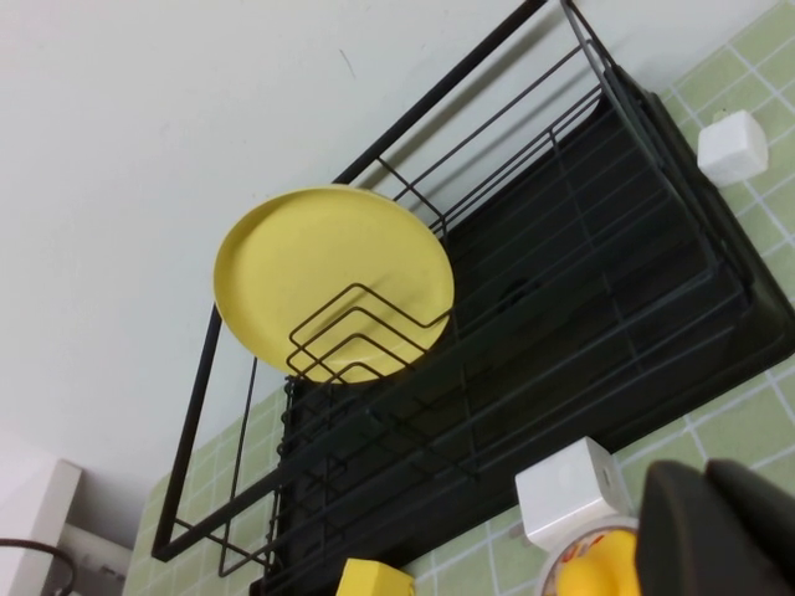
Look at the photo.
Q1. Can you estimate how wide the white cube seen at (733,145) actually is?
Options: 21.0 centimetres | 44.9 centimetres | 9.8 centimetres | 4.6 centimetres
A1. 4.6 centimetres

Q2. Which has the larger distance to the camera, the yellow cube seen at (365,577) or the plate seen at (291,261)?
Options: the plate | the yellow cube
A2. the plate

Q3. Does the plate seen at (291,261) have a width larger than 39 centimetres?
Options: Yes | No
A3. No

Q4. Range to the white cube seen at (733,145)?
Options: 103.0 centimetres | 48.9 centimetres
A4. 48.9 centimetres

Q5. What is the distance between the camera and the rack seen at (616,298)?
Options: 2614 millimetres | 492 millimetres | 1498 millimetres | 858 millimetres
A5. 492 millimetres

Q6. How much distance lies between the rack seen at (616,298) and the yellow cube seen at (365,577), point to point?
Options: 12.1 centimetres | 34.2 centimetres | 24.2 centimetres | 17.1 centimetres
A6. 24.2 centimetres

